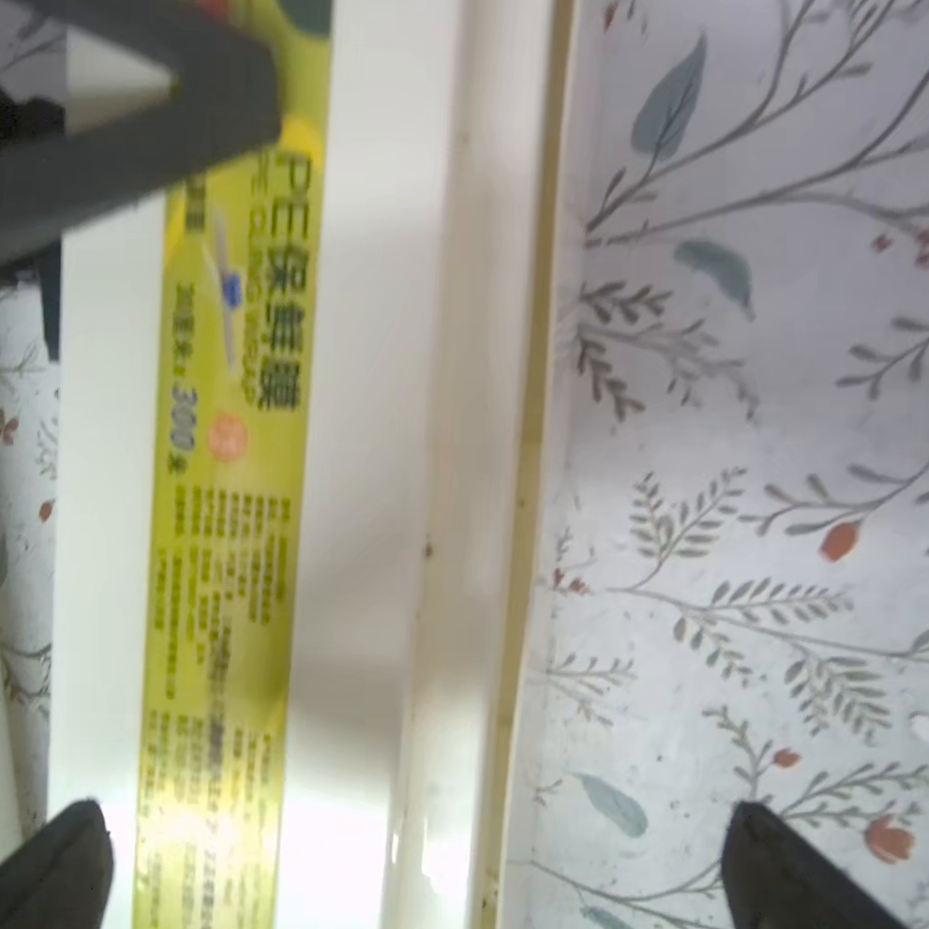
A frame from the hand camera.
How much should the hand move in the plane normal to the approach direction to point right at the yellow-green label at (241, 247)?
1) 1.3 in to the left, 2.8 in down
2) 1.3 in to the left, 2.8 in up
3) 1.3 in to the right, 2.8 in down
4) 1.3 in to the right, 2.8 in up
2
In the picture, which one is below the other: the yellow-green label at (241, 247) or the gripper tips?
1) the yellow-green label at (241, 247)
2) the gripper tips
2
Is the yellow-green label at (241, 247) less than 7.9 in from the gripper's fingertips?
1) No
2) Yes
2
